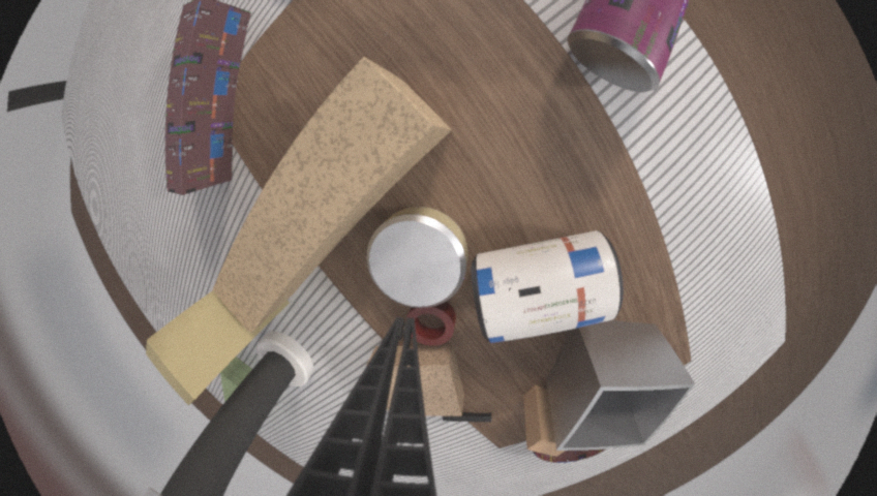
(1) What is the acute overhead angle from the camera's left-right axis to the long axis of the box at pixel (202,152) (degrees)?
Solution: 80 deg.
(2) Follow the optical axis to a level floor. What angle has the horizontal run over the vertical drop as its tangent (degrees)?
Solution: 23 deg.
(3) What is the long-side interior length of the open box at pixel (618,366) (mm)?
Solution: 100 mm.
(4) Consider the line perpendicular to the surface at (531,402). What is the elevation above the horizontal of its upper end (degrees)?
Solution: 0 deg.
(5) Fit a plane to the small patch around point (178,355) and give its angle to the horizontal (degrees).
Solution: 90 deg.
